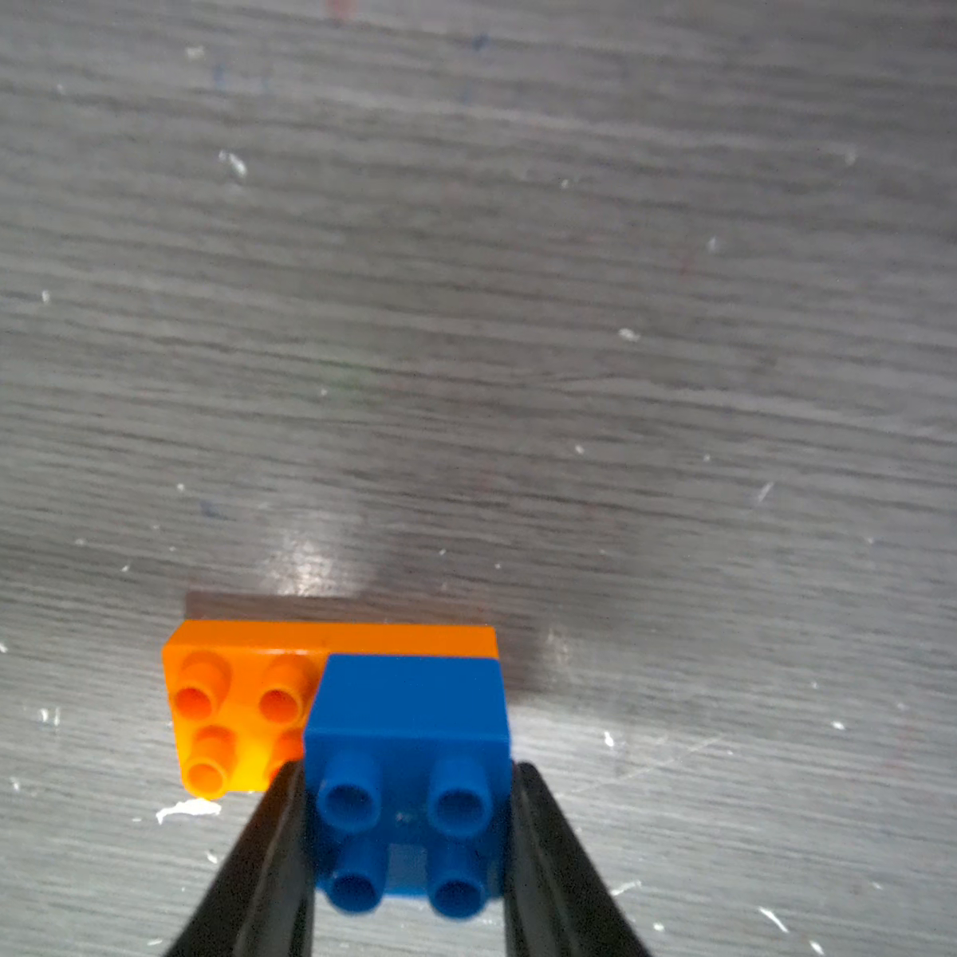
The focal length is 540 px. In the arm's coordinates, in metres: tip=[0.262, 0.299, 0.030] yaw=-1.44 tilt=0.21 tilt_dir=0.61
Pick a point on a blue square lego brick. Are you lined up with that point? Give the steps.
Blue square lego brick: at (404, 719)
Where the gripper would land: (432, 786)
Error right in the picture ≈ -0.003 m
Error up in the picture ≈ 0.020 m
Picture right, in the arm's axes = (cos(yaw), sin(yaw)) = (cos(-1.44), sin(-1.44)) = (0.130, -0.991)
Picture up, in the arm's axes = (-sin(yaw), cos(yaw)) = (0.991, 0.130)
Move = error right × picture right + error up × picture up = -0.003 × (0.130, -0.991) + 0.020 × (0.991, 0.130) = (0.019, 0.006) m
New position = tip + move = (0.262, 0.299) + (0.019, 0.006) = (0.281, 0.305) m
Distance to move = √(0.019² + 0.006²) = 0.01992 m
Lined up (within 0.02 m)? 0.01992 < 0.02, so yes
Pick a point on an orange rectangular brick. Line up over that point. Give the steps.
Orange rectangular brick: at (237, 703)
Where the gripper would land: (432, 786)
Error right in the picture ≈ -0.036 m
Error up in the picture ≈ 0.011 m
Picture right, in the arm's axes = (cos(yaw), sin(yaw)) = (cos(-1.44), sin(-1.44)) = (0.130, -0.991)
Picture up, in the arm's axes = (-sin(yaw), cos(yaw)) = (0.991, 0.130)
Move = error right × picture right + error up × picture up = -0.036 × (0.130, -0.991) + 0.011 × (0.991, 0.130) = (0.006, 0.037) m
New position = tip + move = (0.262, 0.299) + (0.006, 0.037) = (0.268, 0.336) m
Distance to move = √(0.006² + 0.037²) = 0.037 m
Lined up before the move (within 0.02 m)? 0.037 ≥ 0.02, so no
